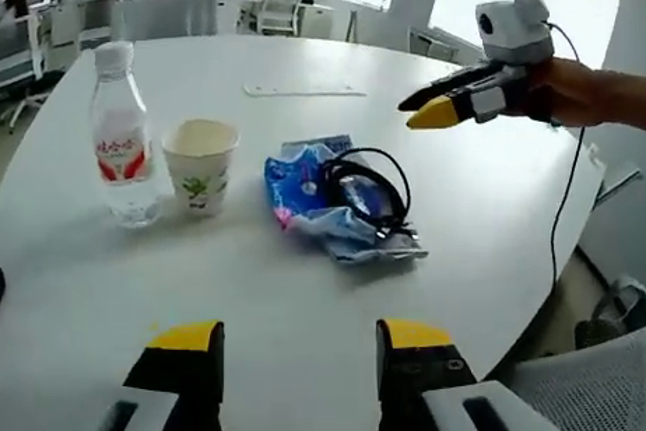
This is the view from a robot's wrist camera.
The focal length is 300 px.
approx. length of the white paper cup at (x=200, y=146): 0.092 m.
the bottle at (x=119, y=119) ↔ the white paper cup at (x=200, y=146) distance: 0.107 m.
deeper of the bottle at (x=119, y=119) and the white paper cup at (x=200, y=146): The white paper cup.
